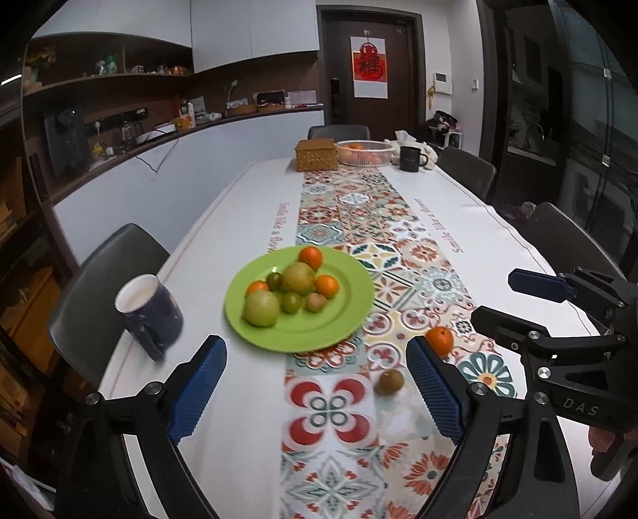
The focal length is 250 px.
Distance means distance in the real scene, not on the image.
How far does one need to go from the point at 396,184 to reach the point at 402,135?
0.39 metres

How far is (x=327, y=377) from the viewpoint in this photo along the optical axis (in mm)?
265

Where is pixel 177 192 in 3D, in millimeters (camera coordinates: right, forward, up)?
(-808, 1218, 463)

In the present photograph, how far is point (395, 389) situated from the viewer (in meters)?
0.23

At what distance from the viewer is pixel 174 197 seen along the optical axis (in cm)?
118.8

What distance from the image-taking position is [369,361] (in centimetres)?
27.7

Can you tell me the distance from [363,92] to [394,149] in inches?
60.09

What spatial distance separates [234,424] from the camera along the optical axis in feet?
0.72

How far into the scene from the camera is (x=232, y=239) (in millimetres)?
529

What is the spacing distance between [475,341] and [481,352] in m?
0.02

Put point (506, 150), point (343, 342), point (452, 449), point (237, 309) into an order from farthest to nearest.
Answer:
point (506, 150), point (237, 309), point (343, 342), point (452, 449)

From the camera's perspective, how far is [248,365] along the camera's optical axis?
0.28 m

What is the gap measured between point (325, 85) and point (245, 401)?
228.8cm

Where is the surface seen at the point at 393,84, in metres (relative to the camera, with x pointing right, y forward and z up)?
(0.745, 1.774, 1.797)

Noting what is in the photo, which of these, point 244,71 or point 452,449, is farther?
point 244,71

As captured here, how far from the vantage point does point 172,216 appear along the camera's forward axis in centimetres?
118.1

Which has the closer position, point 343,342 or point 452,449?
point 452,449

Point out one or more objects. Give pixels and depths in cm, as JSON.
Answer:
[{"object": "black mug", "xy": [410, 159], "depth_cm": 83.2}, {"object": "wicker box", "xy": [316, 155], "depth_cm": 85.7}, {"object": "white fruit basket", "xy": [364, 152], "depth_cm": 86.2}, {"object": "green plate", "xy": [343, 315], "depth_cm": 32.1}, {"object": "small brown fruit", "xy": [390, 382], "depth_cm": 23.1}, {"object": "dark blue mug", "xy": [150, 315], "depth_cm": 26.3}]
